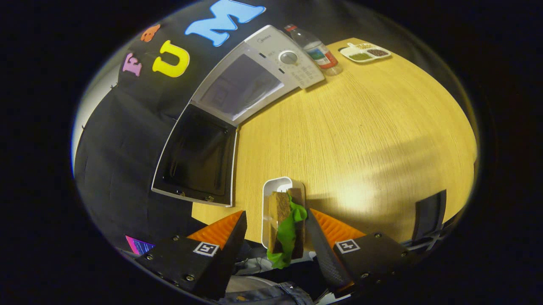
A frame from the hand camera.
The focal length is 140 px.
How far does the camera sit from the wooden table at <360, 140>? 8.4 inches.
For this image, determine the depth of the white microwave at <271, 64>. 10.5 inches.
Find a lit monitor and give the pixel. No lit monitor visible.
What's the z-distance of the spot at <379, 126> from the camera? 7.5 inches.
